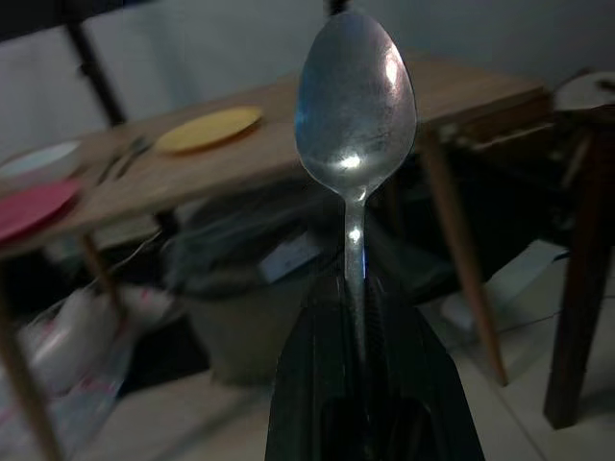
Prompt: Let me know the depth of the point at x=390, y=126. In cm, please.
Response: About 12.2 cm from the camera.

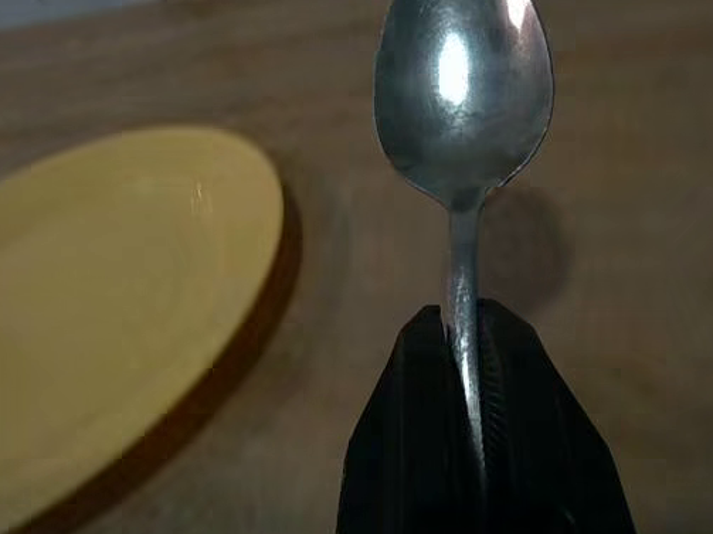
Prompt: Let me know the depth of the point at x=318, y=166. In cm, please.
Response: About 21.0 cm from the camera.

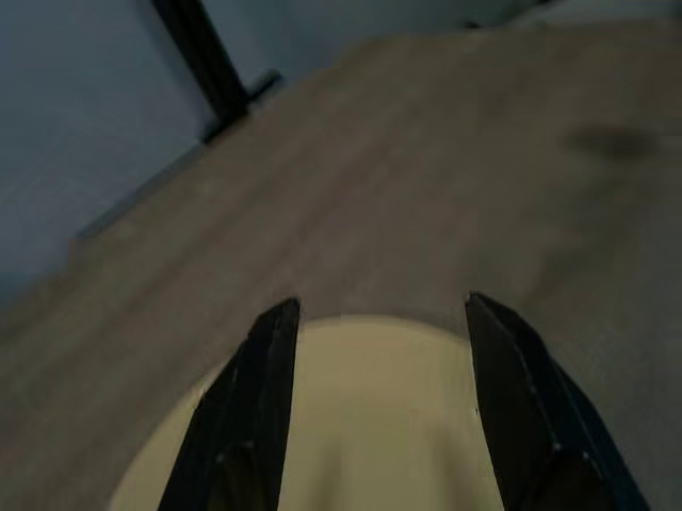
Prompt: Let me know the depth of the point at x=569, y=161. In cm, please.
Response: About 27.9 cm from the camera.

